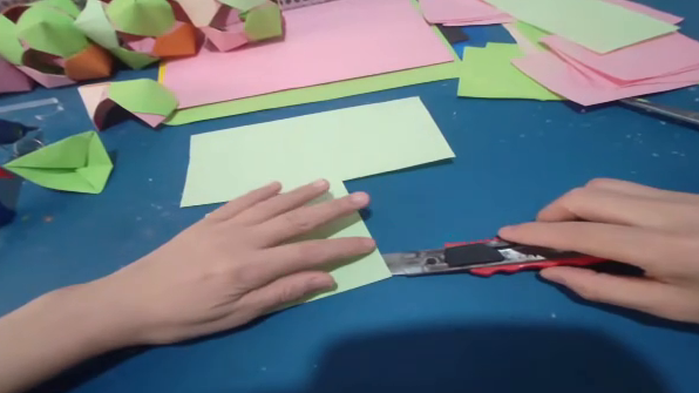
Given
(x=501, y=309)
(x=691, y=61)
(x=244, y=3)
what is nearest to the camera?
(x=501, y=309)

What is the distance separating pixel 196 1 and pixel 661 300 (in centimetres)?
48.2

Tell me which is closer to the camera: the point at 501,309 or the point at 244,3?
the point at 501,309

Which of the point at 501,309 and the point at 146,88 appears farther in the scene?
the point at 146,88

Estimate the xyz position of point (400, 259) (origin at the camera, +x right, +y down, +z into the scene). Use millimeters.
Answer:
(32, 51, 229)

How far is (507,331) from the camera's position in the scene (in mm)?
194

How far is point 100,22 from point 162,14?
0.202 feet

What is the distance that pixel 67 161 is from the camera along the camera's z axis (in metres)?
0.323

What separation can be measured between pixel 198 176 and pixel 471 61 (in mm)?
289

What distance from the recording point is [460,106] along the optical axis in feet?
1.044

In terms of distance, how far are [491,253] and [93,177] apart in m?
0.328

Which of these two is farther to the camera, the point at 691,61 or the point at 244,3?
the point at 244,3

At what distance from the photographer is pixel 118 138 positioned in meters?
0.362

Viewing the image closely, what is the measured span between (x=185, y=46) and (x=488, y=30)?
13.00 inches

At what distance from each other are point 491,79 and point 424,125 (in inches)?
3.80

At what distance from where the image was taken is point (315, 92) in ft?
1.186

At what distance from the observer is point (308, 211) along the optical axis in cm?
21.9

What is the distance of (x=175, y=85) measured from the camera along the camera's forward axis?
0.399m

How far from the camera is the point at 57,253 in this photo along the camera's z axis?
0.280m

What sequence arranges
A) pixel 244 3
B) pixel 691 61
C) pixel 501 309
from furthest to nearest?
pixel 244 3
pixel 691 61
pixel 501 309

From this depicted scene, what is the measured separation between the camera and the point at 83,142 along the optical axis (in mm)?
323

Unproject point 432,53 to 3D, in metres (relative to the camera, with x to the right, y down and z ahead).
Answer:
(0.084, -0.189, 0.371)

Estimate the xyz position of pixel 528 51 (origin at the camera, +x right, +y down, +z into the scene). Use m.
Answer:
(0.172, -0.183, 0.353)
